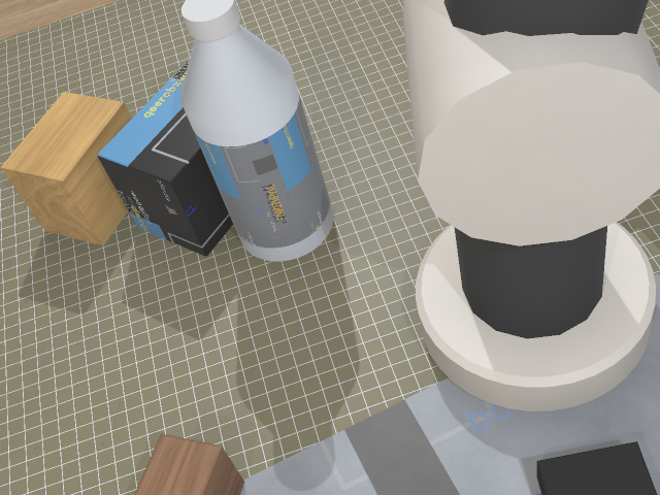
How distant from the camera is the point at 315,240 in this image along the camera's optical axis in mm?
596

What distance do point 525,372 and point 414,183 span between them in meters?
0.194

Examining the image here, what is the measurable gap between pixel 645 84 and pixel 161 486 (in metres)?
0.305

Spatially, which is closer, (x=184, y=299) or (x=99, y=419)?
(x=99, y=419)

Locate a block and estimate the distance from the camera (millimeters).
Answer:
[71,168], 594 millimeters

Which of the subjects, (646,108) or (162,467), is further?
(162,467)

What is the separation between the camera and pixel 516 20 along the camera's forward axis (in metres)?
0.325

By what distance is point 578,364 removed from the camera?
467 mm

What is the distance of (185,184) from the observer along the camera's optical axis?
0.568 meters

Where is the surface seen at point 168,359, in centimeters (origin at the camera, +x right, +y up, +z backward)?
(-10.5, -7.2, -56.6)

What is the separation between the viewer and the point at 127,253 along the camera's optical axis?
2.075ft

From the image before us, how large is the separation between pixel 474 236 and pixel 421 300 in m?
0.131

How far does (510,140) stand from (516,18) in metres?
0.047

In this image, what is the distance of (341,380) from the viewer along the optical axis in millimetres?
531

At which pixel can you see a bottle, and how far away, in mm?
[254,134], 509 mm

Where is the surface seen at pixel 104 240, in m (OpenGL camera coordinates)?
(-0.165, 0.005, -0.641)

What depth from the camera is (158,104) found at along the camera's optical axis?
1.991ft

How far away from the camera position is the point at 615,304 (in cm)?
48.6

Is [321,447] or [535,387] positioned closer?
[535,387]
